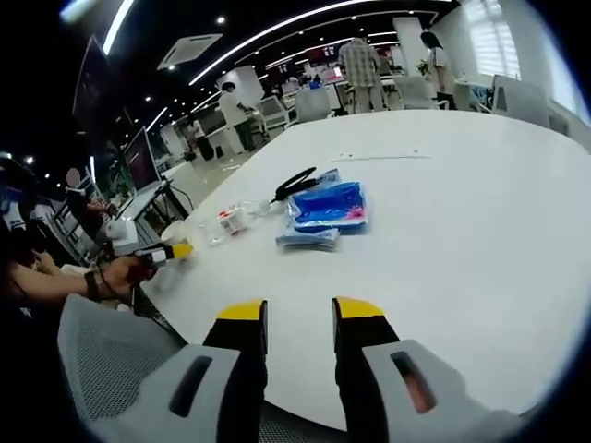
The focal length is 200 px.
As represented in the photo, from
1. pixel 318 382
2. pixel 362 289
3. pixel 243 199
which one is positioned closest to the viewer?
pixel 318 382

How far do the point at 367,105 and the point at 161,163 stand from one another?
542.7 centimetres

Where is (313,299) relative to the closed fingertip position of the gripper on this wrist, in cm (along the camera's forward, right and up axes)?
(12.1, 0.9, -5.5)

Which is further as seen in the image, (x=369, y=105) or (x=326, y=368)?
(x=369, y=105)

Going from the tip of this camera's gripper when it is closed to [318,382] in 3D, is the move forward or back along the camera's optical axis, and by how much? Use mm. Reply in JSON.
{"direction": "forward", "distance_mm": 30}

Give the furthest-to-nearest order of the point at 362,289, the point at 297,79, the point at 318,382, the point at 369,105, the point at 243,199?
1. the point at 297,79
2. the point at 369,105
3. the point at 243,199
4. the point at 362,289
5. the point at 318,382

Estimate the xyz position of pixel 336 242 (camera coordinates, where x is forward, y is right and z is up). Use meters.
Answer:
(0.313, 0.062, -0.039)

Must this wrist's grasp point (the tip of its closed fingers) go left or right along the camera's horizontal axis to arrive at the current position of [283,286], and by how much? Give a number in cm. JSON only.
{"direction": "left", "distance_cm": 3.4}

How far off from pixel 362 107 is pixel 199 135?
4231mm

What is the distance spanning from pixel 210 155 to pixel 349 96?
12.436 ft

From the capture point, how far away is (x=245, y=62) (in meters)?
4.31

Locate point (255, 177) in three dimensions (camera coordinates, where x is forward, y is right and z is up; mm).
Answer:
(659, -151, 142)

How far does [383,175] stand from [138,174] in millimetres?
935

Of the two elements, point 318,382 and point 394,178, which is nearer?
point 318,382

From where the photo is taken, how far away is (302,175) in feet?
1.49

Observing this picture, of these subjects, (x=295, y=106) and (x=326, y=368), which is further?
(x=295, y=106)

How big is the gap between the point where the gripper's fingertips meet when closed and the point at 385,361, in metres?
0.08

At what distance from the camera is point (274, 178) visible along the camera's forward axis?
0.60 m

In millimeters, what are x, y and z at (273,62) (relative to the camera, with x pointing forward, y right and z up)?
(4424, -745, 4677)

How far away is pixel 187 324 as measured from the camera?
27.0 cm

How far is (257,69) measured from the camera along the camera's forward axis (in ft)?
14.92

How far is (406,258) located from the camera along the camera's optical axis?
0.792ft

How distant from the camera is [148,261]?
0.31m

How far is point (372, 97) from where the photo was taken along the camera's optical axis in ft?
7.13

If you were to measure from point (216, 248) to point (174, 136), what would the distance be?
5.89 m

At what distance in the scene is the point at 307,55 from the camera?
90.83 inches

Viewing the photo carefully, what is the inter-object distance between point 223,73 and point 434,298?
6.50 meters
